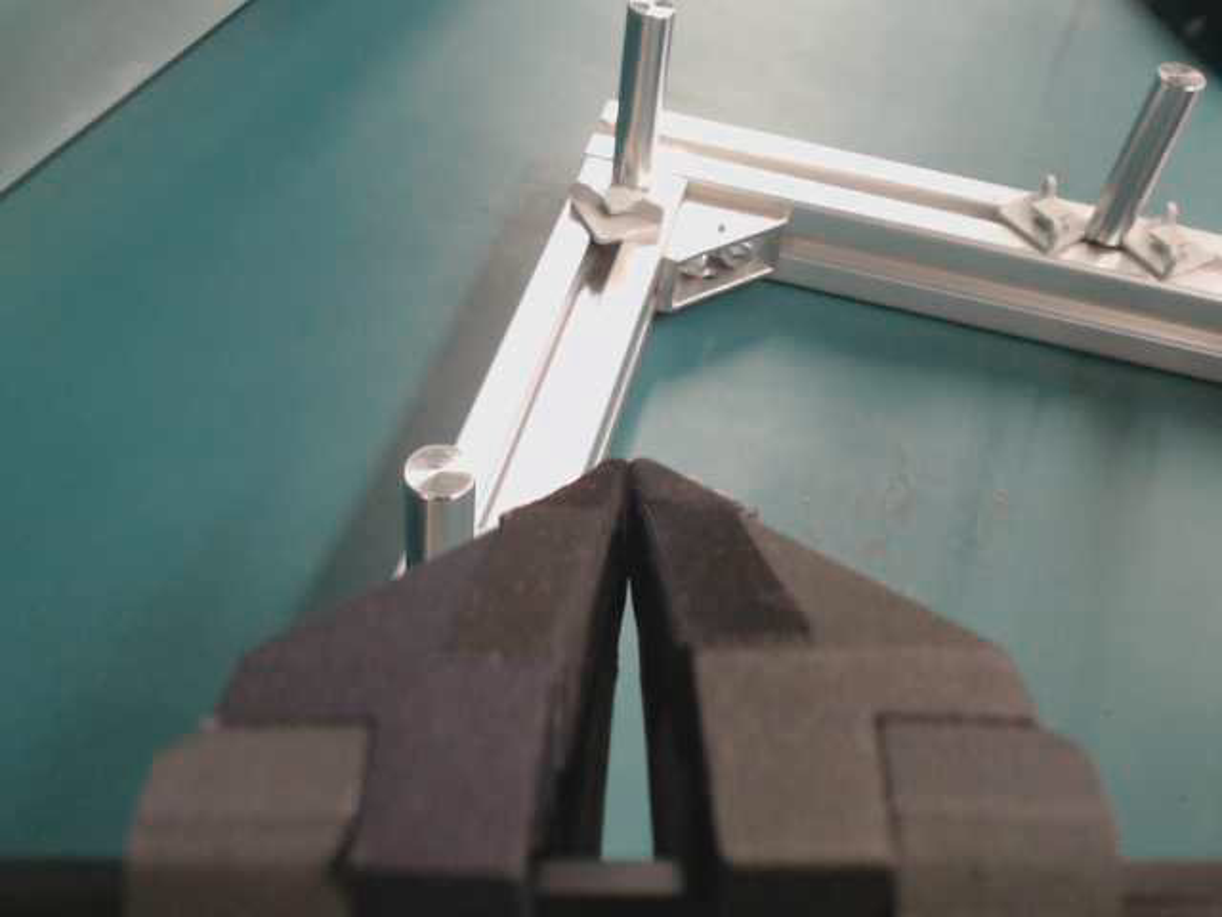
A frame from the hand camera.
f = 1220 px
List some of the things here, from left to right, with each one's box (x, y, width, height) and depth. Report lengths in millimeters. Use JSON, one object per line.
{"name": "metal corner bracket", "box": [456, 0, 766, 533], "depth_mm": 335}
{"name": "metal cylindrical rod", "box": [613, 0, 63, 191], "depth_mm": 308}
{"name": "metal cylindrical rod", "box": [1086, 63, 121, 183], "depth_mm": 304}

